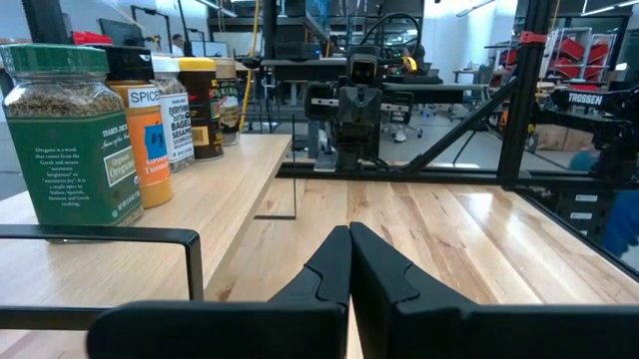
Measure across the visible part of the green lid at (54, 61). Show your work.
Actual size: about 1.3 cm
Edge pixels: (54, 44), (54, 72)
Size in pixels = 72 - 44 = 28 px
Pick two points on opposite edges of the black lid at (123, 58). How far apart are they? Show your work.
Actual size: about 2.0 cm
Edge pixels: (123, 47), (123, 79)
Size in pixels = 79 - 47 = 32 px
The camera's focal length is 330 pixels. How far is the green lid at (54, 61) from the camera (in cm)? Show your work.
Distance = focal length * actual size / size in pixels = 330 * 1.3 / 28 = 15.3 cm
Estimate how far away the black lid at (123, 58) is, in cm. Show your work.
Distance = focal length * actual size / size in pixels = 330 * 2.0 / 32 = 20.6 cm
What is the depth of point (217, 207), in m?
0.244
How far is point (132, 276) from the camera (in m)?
0.163
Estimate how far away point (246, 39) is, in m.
4.733
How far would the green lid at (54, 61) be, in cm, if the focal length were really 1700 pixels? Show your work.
Distance = focal length * actual size / size in pixels = 1700 * 1.3 / 28 = 78.9 cm
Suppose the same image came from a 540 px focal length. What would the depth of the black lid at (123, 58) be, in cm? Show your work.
Distance = focal length * actual size / size in pixels = 540 * 2.0 / 32 = 33.8 cm
